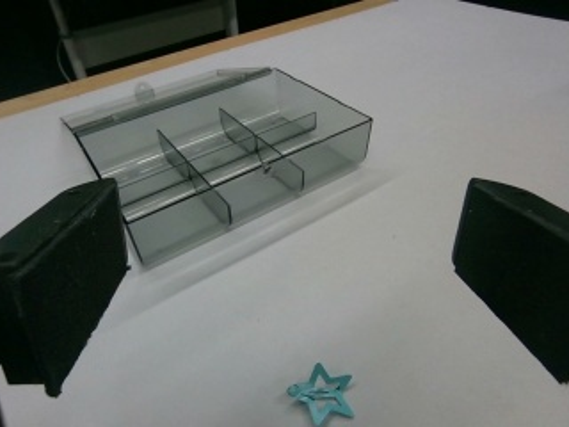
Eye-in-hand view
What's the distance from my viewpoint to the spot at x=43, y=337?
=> Roughly 6 centimeters from the viewpoint.
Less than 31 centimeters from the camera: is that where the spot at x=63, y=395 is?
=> Yes.
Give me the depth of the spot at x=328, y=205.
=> It's about 28 centimeters away.
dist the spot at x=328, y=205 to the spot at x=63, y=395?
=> ~20 centimeters
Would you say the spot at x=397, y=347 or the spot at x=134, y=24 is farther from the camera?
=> The spot at x=134, y=24 is the more distant one.
